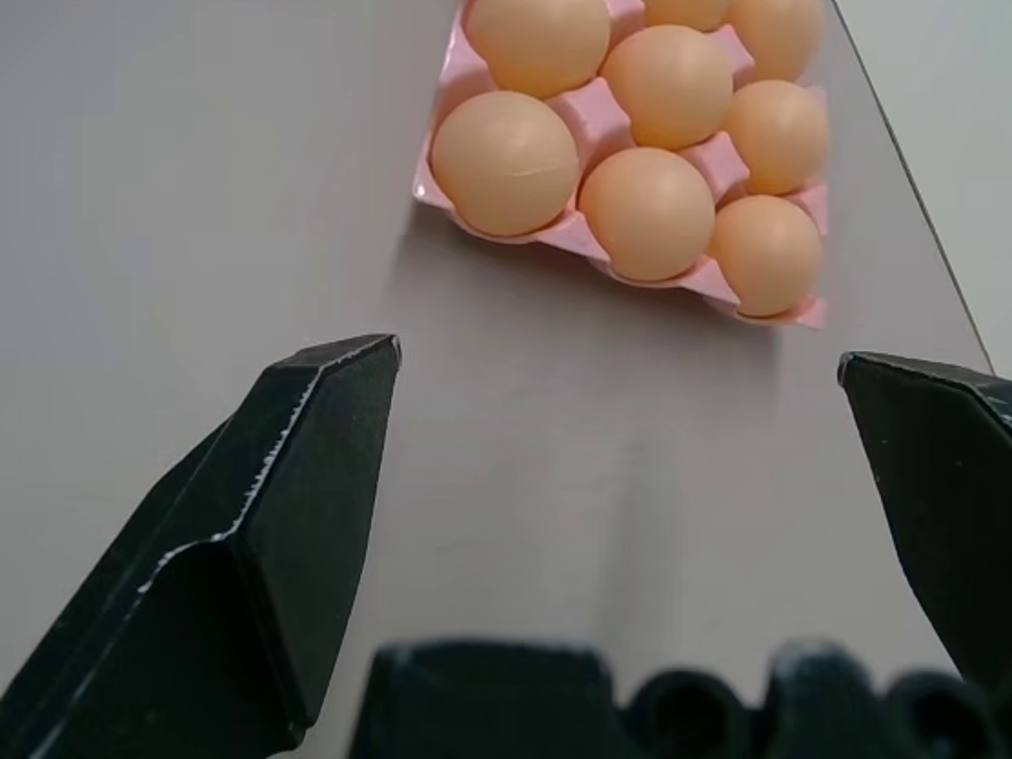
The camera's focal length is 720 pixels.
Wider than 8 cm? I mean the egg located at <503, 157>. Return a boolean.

false

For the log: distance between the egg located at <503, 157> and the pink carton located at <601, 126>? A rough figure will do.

4 cm

